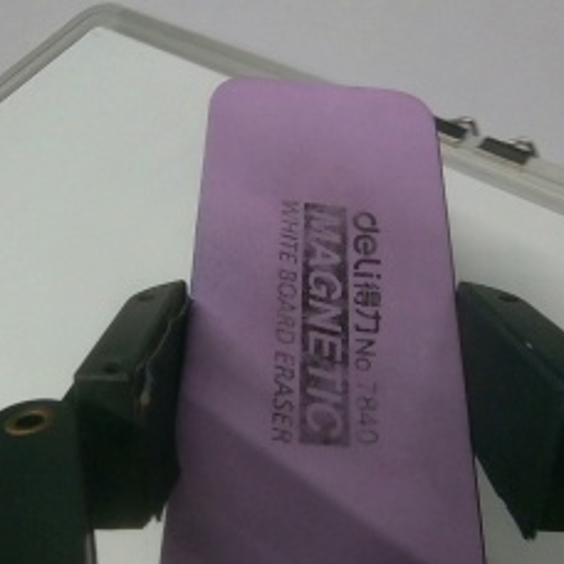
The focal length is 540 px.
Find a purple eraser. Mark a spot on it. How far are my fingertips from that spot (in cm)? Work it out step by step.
Where the fingertips would meet: at (308, 327), depth ≈ 11.2 cm
Purple eraser: at (322, 503), depth ≈ 8.2 cm
Ahead = object depth - fingertip depth = 8.2 - 11.2 = -3.0 cm
Right of the fingertips ≈ 0.0 cm
Down from the fingertips ≈ 2.5 cm
Distance = sqrt(ahead^2 + right^2 + down^2) = sqrt((-3.0)^2 + 0.0^2 + 2.5^2) = 3.9 cm
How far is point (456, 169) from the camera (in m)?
0.199
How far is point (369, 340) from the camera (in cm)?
9.3
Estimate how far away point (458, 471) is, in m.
0.085
